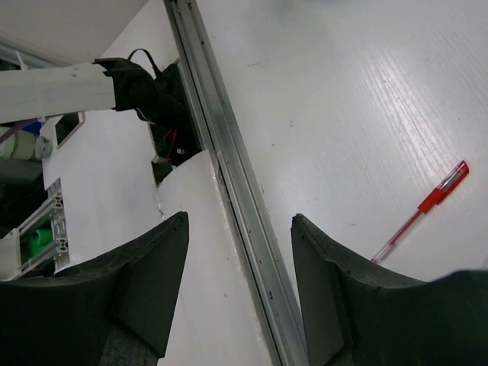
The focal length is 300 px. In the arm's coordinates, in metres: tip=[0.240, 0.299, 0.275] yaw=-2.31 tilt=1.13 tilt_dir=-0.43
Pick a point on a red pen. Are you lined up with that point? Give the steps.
Red pen: pixel (460, 171)
Going straight down, the gripper lands at: (363, 226)
Gap right in the image: about 0.102 m
Gap up in the image: about 0.055 m
Image right, in the arm's axes = (cos(yaw), sin(yaw)) = (cos(-2.31), sin(-2.31)) = (-0.674, -0.739)
Image up, in the arm's axes = (-sin(yaw), cos(yaw)) = (0.739, -0.674)
Move = gap right * image right + gap up * image up = 0.102 * (-0.674, -0.739) + 0.055 * (0.739, -0.674) = (-0.028, -0.112) m
Goal = tip + move = (0.240, 0.299) + (-0.028, -0.112) = (0.212, 0.187) m
Length of the move = sqrt((-0.028)^2 + (-0.112)^2) = 0.115 m
Lined up (within 0.02 m)? 0.115 >= 0.02, so no
